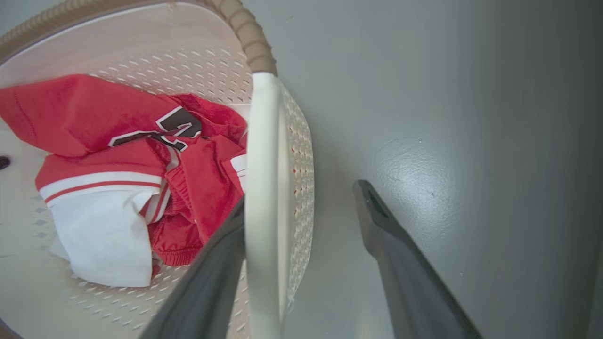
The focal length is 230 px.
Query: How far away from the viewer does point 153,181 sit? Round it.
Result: 8 inches
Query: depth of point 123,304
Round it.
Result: 8 inches
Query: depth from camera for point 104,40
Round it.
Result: 6 inches
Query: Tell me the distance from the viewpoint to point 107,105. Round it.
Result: 7 inches
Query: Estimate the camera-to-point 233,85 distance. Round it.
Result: 7 inches
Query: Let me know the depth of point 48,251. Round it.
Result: 8 inches
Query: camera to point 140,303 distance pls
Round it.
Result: 8 inches
